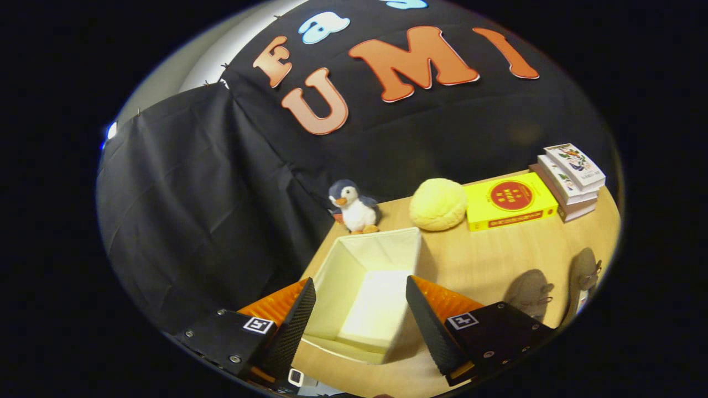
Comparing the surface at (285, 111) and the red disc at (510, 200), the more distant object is the surface at (285, 111).
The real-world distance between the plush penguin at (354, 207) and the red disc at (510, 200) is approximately 485 millimetres.
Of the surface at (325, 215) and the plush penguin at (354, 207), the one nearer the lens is the plush penguin at (354, 207).
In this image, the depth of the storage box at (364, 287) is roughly 415 millimetres.
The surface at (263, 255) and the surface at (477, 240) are 909 millimetres apart.
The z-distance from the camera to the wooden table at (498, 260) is 291 millimetres.
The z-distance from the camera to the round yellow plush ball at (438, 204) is 409 millimetres.
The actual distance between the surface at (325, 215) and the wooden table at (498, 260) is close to 979 millimetres.
